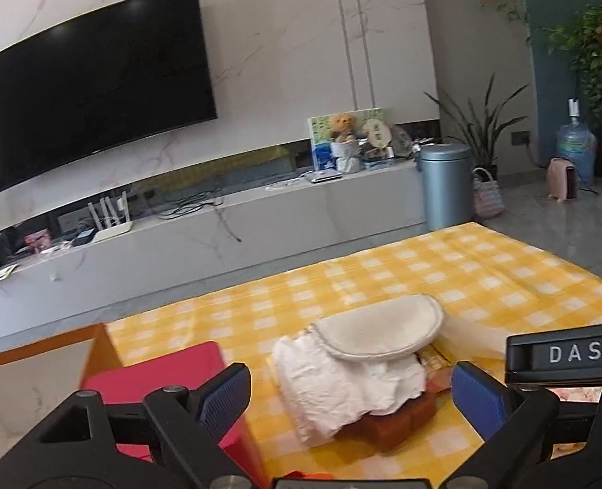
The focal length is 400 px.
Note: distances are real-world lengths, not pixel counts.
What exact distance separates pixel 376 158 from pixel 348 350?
65.29 inches

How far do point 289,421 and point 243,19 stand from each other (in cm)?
181.7

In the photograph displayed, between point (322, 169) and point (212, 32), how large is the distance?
2.816 feet

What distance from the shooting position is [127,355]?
0.500 meters

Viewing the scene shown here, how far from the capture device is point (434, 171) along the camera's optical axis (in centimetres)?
165.7

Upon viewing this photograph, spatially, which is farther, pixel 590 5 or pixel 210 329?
pixel 590 5

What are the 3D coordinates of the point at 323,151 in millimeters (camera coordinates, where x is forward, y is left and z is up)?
(1919, -102, 449)

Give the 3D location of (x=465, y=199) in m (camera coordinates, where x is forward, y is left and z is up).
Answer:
(1.673, -0.711, 0.205)

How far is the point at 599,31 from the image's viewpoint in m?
1.826

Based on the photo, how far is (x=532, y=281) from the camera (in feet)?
1.557

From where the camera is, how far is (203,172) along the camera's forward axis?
73.24 inches

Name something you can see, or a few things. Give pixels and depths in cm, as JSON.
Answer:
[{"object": "red box", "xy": [159, 369], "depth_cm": 26.6}, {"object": "yellow checked tablecloth", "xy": [403, 274], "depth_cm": 57.2}, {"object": "brown block", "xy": [397, 424], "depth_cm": 28.0}, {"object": "orange-rimmed box", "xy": [25, 387], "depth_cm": 34.8}, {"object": "crumpled white cloth", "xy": [349, 387], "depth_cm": 30.1}]

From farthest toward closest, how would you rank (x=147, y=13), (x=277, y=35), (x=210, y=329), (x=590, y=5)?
1. (x=590, y=5)
2. (x=277, y=35)
3. (x=147, y=13)
4. (x=210, y=329)

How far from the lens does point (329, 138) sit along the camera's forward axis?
1.899 meters

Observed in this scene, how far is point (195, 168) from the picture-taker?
1846 millimetres

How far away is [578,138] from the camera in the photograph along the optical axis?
200.6 centimetres

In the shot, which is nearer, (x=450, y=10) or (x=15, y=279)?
(x=15, y=279)

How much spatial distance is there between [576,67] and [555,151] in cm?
64.1
